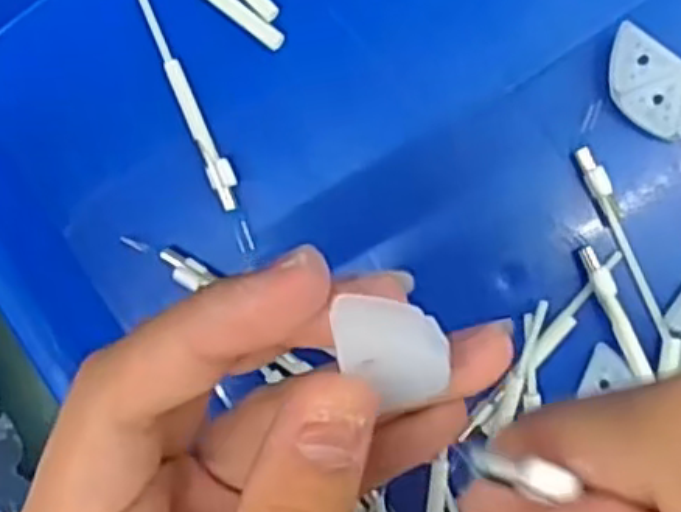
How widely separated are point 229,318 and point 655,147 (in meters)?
0.16

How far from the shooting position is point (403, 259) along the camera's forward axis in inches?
10.49

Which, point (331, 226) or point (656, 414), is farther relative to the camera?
point (331, 226)

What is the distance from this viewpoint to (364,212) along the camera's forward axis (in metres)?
0.27

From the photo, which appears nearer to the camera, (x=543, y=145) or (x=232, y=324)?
(x=232, y=324)

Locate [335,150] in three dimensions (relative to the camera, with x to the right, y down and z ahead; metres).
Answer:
(-0.002, -0.031, 0.269)

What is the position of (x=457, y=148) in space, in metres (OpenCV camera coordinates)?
(0.034, -0.031, 0.266)

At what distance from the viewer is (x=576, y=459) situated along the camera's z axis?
0.14m

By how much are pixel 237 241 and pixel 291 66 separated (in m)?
0.05

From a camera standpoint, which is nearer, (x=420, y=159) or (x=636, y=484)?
(x=636, y=484)

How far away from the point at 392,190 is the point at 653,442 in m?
0.14

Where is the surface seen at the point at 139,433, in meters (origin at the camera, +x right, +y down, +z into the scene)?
(-0.036, 0.032, 0.165)

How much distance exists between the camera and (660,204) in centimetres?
26.1

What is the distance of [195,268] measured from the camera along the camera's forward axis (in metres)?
0.27

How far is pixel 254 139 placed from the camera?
0.27m

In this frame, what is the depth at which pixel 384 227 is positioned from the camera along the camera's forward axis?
268 millimetres

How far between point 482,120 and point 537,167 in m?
0.02

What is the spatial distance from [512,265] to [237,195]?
0.08 meters

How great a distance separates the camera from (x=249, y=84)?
268 millimetres

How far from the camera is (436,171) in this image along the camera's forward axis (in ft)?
0.87

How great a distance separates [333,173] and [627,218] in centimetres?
8.5
